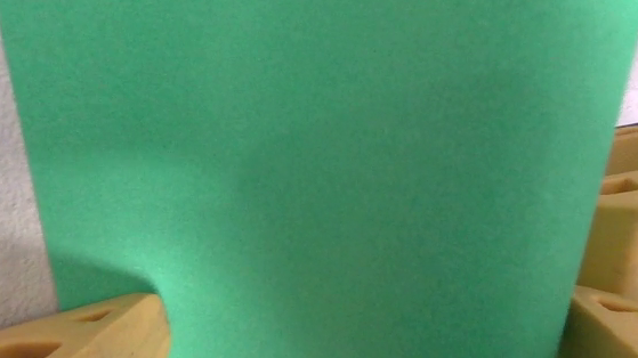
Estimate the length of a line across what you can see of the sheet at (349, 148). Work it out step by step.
Physical size ≈ 9.7 cm
Edges: (26, 148), (607, 148)
Size in pixels = 607 - 26 = 581 px
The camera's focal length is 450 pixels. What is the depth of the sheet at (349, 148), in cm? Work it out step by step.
Depth = focal length · physical size / size in pixels = 450 · 9.7 / 581 = 7.5 cm
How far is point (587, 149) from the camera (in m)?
0.075
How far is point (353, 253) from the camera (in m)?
0.085
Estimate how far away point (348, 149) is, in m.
0.079
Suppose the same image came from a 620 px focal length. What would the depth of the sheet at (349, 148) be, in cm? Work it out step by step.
Depth = focal length · physical size / size in pixels = 620 · 9.7 / 581 = 10.4 cm
